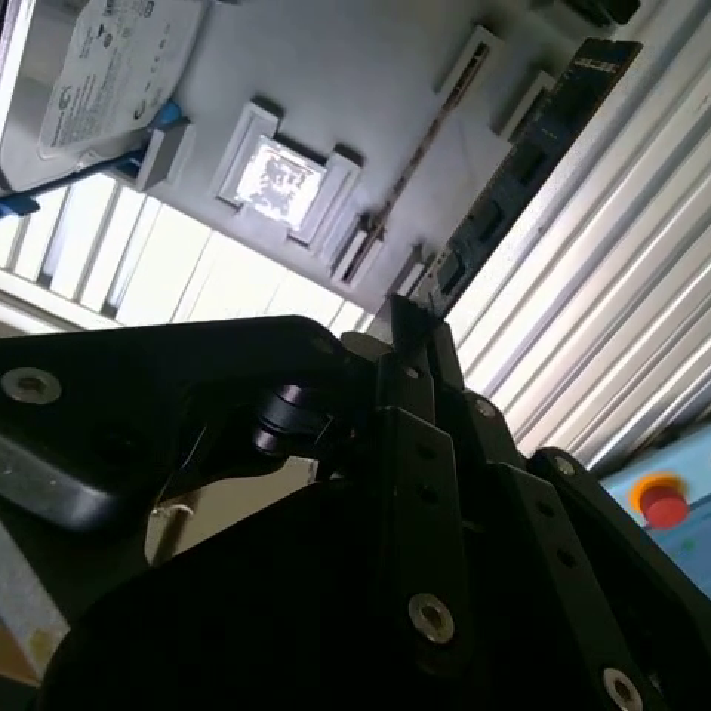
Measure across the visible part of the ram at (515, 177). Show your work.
Actual size ~ 7.5 cm
Opposite edges: (423, 304), (615, 42)
Size in pixels = sqrt((615 - 423)**2 + (304 - 42)**2) = 325 px
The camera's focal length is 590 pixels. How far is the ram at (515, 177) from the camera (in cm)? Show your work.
Distance from the camera = focal length * actual size / size in pixels = 590 * 7.5 / 325 = 13.6 cm
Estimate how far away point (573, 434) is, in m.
0.407
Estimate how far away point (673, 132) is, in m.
0.312
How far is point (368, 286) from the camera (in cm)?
34.3
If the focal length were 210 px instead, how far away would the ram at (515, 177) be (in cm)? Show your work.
Distance from the camera = focal length * actual size / size in pixels = 210 * 7.5 / 325 = 4.8 cm
